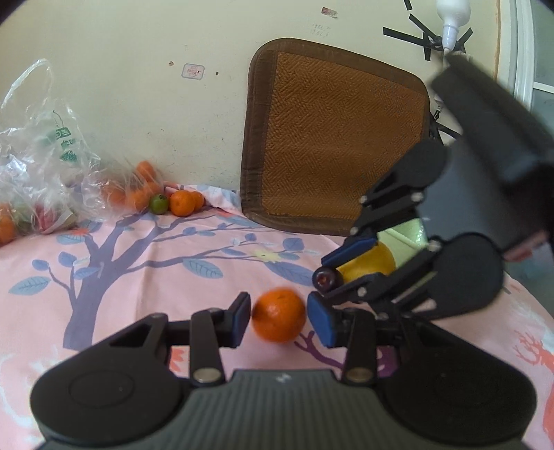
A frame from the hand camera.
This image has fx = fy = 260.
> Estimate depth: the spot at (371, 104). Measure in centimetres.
Judging by eye, the spot at (371, 104) is 40.9 cm from the camera.
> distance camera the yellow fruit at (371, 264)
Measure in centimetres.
The range from the camera to the yellow fruit at (371, 264) is 23.2 cm.
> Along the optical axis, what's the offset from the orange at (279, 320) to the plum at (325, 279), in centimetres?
The distance from the camera to the plum at (325, 279) exceeds that to the orange at (279, 320) by 8.6 cm.
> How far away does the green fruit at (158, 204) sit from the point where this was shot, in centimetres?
The range from the camera to the green fruit at (158, 204) is 32.8 cm.
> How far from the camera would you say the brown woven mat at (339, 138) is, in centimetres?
From where the picture was taken, the brown woven mat at (339, 138) is about 43.0 cm away.
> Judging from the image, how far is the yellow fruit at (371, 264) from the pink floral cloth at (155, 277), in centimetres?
The real-world distance between the yellow fruit at (371, 264) and the pink floral cloth at (155, 277) is approximately 19.7 cm.
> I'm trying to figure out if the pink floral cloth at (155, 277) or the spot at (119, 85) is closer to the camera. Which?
Between the pink floral cloth at (155, 277) and the spot at (119, 85), the one closer to the camera is the pink floral cloth at (155, 277).
